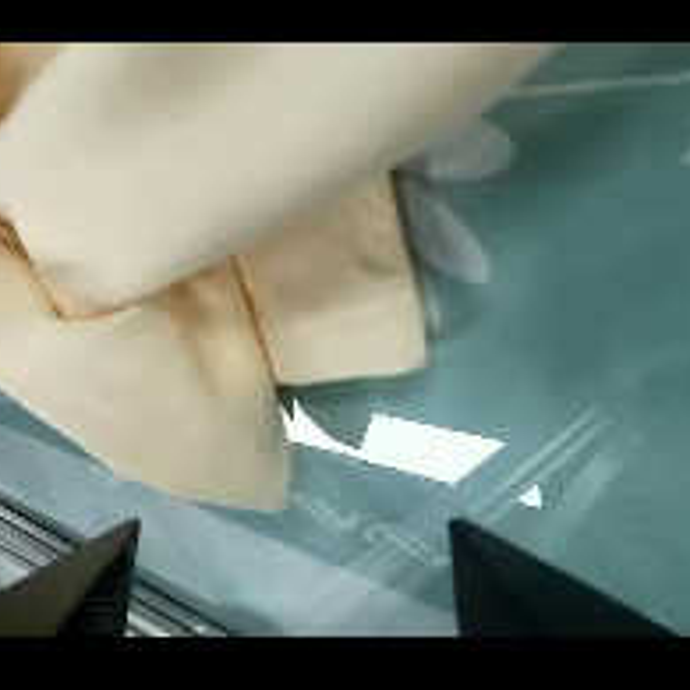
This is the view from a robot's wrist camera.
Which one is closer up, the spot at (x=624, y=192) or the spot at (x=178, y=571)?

The spot at (x=624, y=192).

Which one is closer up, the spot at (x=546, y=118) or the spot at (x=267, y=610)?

The spot at (x=546, y=118).

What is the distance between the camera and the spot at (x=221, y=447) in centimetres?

Roughly 22.0 cm.

